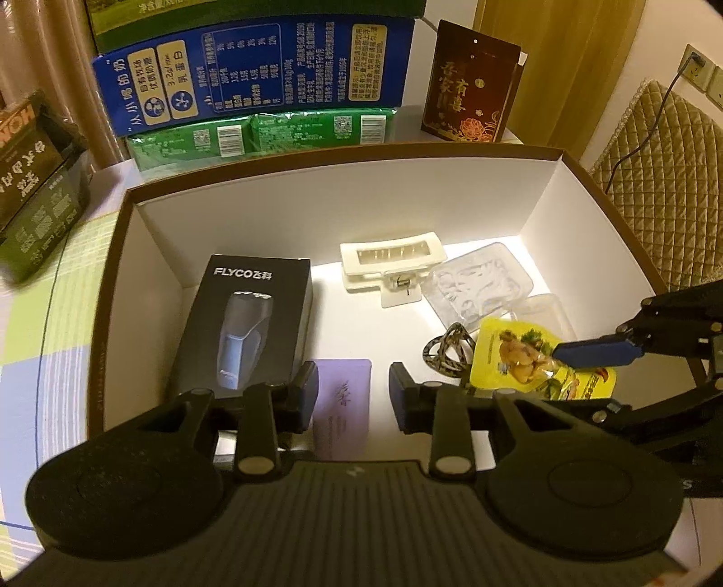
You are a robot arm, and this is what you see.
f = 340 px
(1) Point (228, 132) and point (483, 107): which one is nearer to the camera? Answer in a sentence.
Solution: Point (228, 132) is closer.
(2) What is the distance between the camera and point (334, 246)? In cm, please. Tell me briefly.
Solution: Around 27.8 centimeters.
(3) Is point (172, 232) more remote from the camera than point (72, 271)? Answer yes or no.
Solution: no
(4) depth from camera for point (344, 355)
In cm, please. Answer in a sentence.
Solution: It's roughly 25.3 centimeters from the lens.
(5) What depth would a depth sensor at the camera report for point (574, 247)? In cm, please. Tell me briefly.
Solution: 25.3 centimeters, roughly.
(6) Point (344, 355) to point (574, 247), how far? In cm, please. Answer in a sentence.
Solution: That's roughly 22.2 centimeters.
